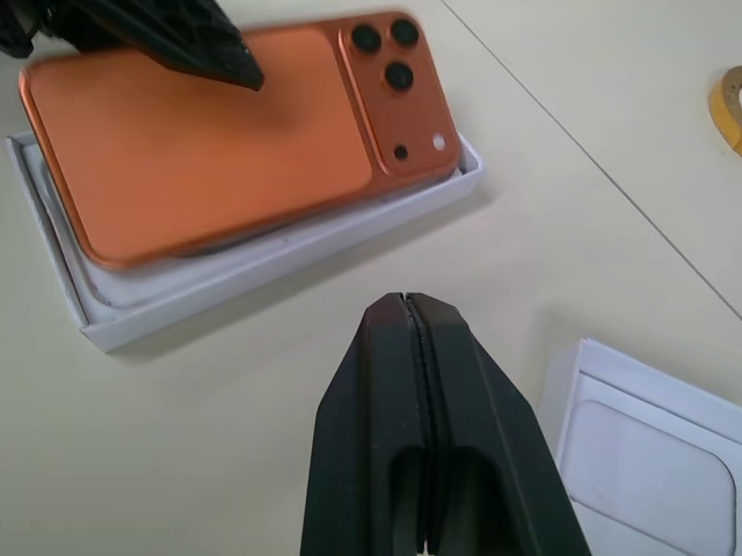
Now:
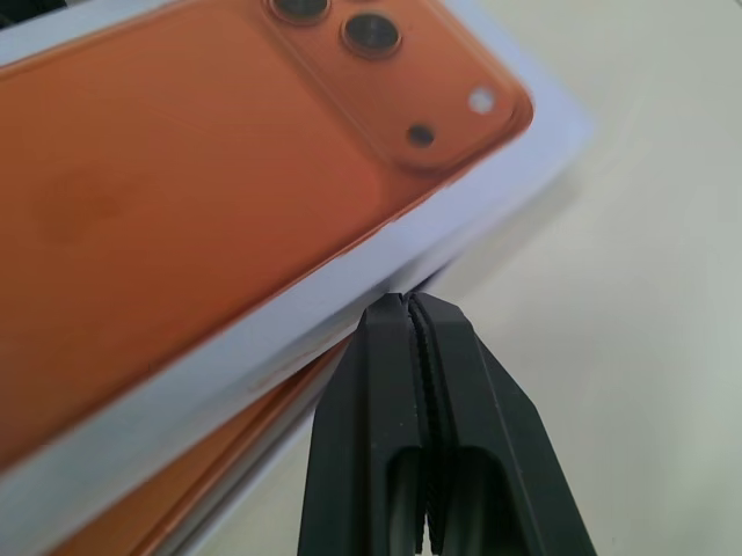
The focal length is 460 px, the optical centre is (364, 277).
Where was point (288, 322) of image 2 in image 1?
out of view
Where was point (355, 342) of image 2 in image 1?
on the gripper
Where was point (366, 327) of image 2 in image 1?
on the gripper
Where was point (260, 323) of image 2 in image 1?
out of view
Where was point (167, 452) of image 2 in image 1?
out of view
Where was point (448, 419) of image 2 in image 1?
on the gripper
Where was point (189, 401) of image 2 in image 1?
out of view
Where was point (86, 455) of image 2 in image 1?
out of view
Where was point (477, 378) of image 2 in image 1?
on the gripper
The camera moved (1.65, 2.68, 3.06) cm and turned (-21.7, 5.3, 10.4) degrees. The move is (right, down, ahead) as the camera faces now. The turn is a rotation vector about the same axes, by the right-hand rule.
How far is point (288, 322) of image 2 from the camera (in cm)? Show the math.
Same point in image 1: out of view, so can't triangulate
Depth ≈ 8.6 cm
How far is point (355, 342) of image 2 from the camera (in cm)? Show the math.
Same point in image 1: it moves with the camera, so can't triangulate
Depth ≈ 7.7 cm
